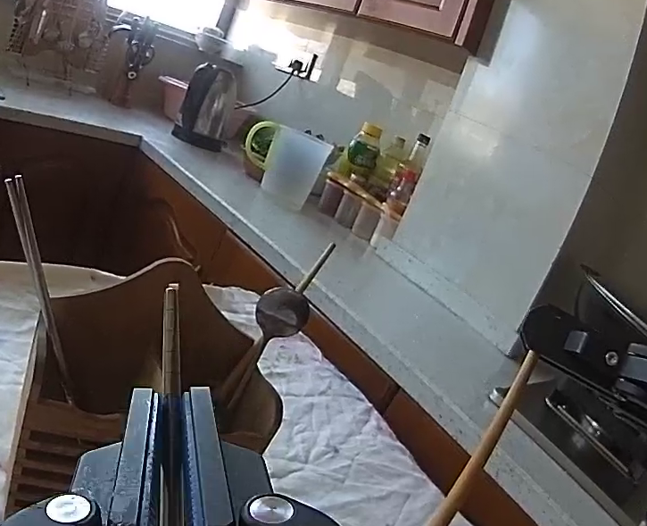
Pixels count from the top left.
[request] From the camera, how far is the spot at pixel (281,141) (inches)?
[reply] 45.7 in
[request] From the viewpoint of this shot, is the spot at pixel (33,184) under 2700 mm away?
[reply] Yes
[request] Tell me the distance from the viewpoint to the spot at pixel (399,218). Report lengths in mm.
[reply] 1173 mm
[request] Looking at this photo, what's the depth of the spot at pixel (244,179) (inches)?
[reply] 50.4 in
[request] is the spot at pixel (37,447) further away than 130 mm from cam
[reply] Yes
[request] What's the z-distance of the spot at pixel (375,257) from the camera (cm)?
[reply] 112.0 cm
